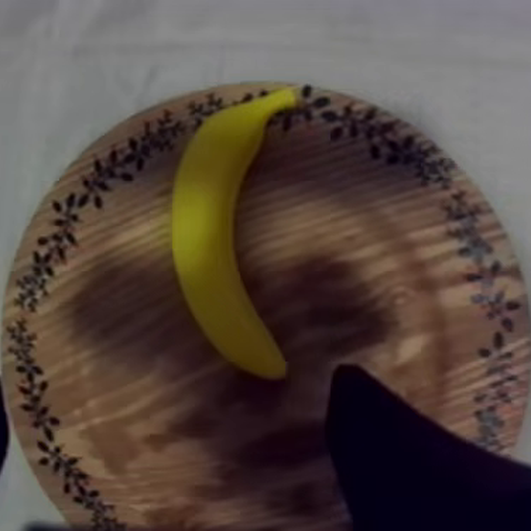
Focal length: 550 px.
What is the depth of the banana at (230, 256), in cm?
28.1
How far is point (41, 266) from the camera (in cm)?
32.3
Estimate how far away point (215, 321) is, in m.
0.269
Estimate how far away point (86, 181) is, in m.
0.315
